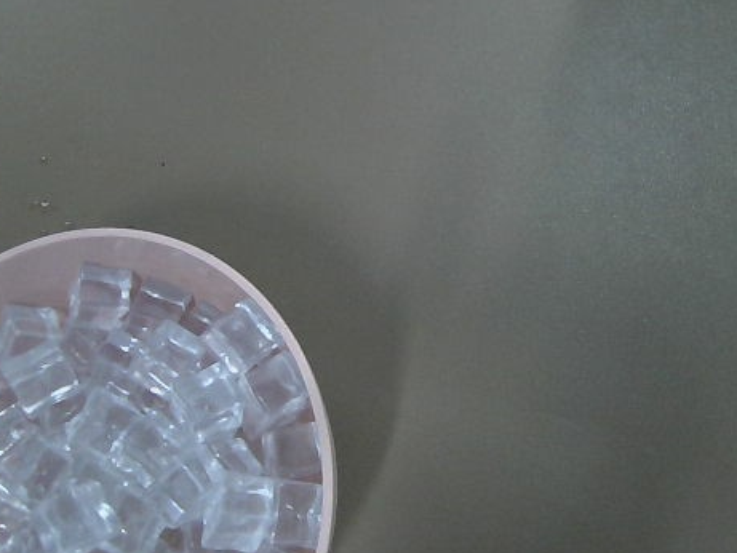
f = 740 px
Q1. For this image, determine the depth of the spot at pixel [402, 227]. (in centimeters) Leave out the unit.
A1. 37.3

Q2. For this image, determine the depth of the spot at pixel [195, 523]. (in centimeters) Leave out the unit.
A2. 30.0

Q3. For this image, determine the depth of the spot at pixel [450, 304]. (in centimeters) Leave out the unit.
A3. 35.8

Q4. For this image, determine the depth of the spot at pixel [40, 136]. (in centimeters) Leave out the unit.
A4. 43.3

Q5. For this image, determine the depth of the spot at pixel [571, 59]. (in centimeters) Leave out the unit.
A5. 37.7

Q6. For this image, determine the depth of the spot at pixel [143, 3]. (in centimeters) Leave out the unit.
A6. 44.2

